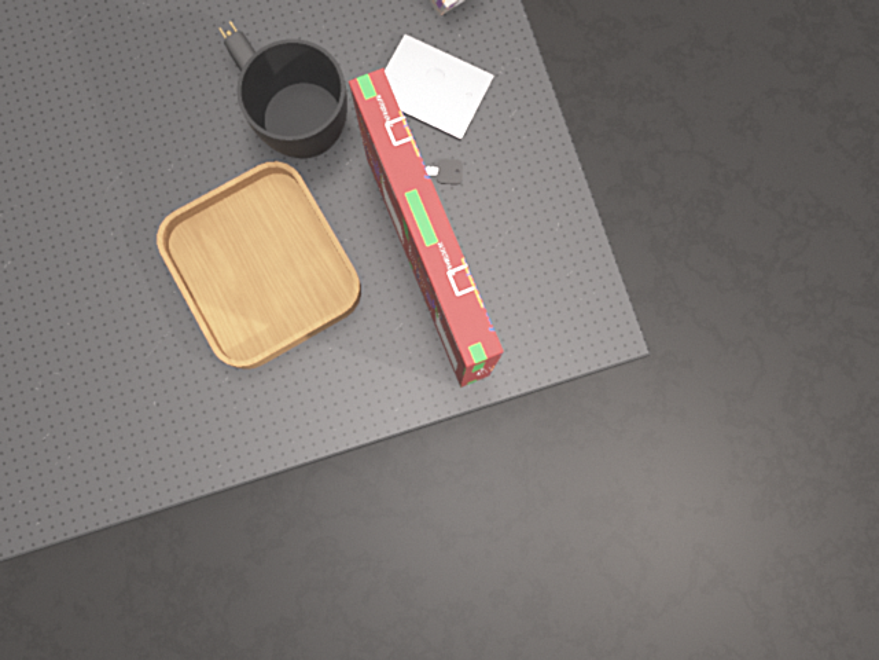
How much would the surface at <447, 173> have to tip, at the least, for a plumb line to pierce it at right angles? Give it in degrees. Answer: 0°
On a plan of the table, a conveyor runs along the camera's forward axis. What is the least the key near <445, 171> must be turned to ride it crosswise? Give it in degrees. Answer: 3°
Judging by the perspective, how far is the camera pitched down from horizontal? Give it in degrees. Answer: 80°
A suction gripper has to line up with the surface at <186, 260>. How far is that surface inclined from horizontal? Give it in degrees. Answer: 1°
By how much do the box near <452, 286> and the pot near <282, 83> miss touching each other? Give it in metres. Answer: 0.026 m
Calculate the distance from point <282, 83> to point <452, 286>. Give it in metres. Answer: 0.341 m
